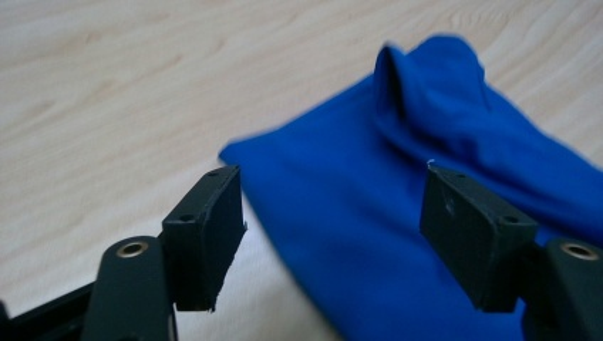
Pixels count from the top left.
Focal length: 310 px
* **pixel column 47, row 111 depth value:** 0.187 m
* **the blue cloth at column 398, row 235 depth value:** 0.143 m
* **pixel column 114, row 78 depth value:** 0.204 m
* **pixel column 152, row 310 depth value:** 0.049 m
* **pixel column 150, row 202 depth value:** 0.153 m
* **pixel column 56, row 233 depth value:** 0.143 m
